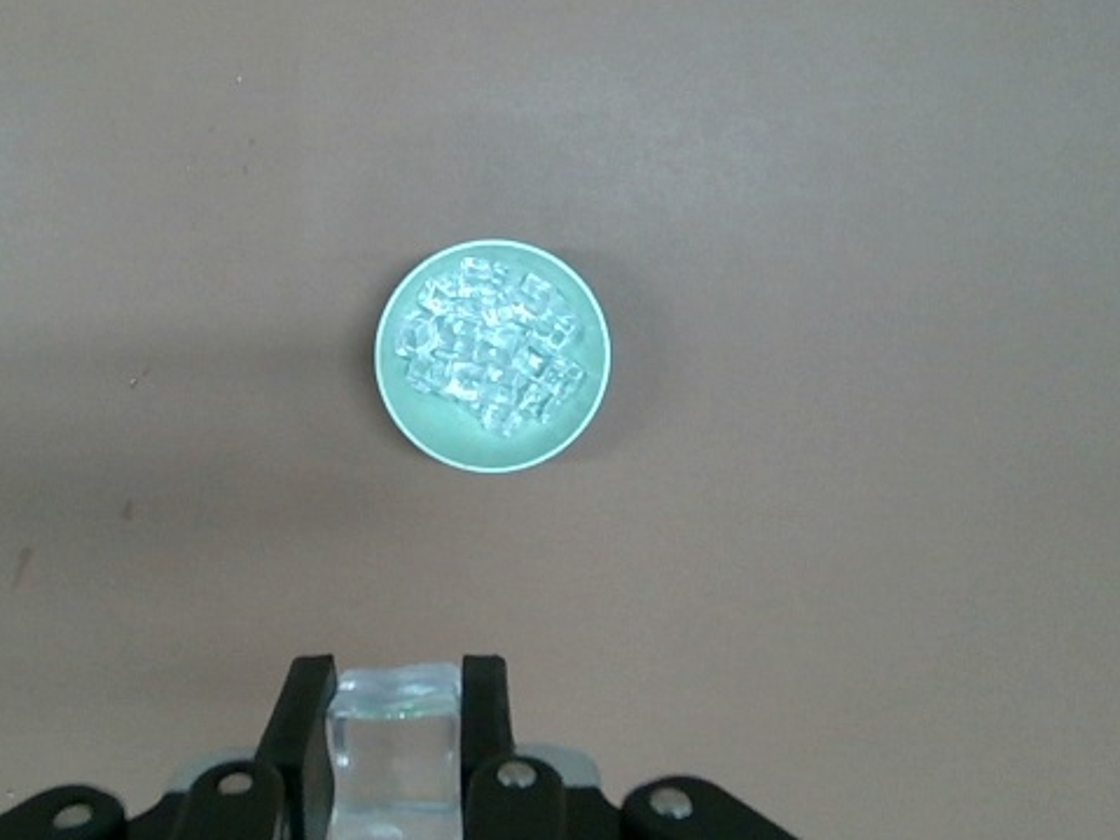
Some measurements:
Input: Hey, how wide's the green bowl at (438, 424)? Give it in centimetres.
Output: 13.6 cm
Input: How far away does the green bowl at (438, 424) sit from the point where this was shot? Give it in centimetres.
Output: 54.9 cm
